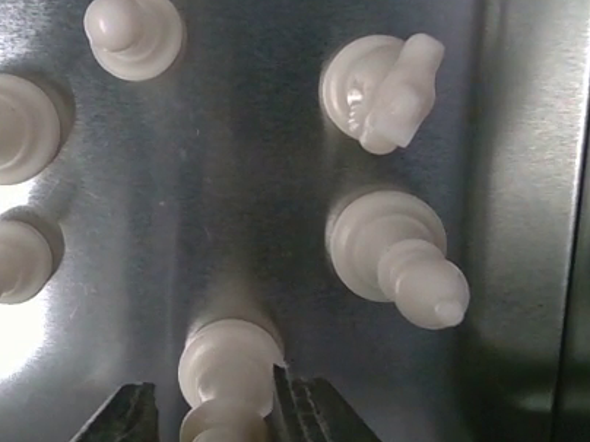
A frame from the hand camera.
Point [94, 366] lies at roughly 12.1 cm from the camera.
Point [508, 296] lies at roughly 12.3 cm from the camera.
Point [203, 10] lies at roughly 10.8 cm from the camera.
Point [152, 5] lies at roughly 10.1 cm from the camera.
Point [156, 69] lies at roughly 10.4 cm from the camera.
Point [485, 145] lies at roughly 11.6 cm from the camera.
